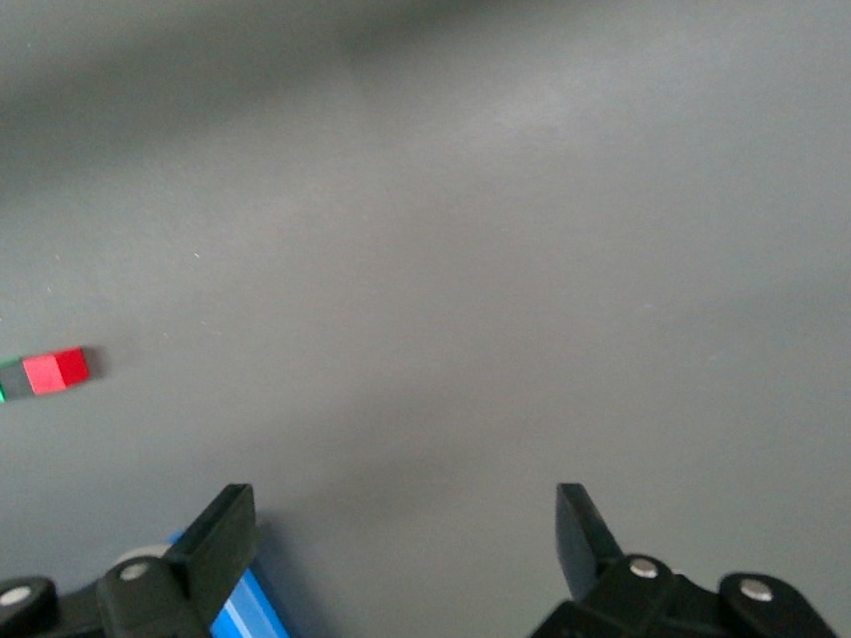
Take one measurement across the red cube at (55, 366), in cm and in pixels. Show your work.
True size ≈ 4.0 cm
Edge pixels: (52, 352), (60, 390)
Size in pixels = √((60 − 52)² + (390 − 352)²) = 39 px
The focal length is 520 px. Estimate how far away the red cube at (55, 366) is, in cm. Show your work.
Depth = focal length × true size ÷ size in pixels = 520 × 4.0 ÷ 39 = 53.3 cm
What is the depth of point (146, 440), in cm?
56.3
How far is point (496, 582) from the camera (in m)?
0.57
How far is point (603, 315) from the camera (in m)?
0.52
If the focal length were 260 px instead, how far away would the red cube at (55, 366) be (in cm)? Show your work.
Depth = focal length × true size ÷ size in pixels = 260 × 4.0 ÷ 39 = 26.7 cm
